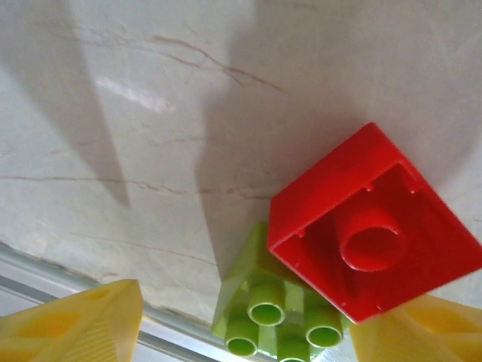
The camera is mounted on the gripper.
In which horizontal direction must the red lego at x=360, y=226 be translated to be centred in the frame?
Answer:
left
The red lego at x=360, y=226 stays put; if you carried the green brick at x=269, y=313 there, would you move it right or left across the image?
Answer:
right
To reach the red lego at x=360, y=226, which vertical direction in the picture must the green brick at x=269, y=313 travel?
Answer:
up
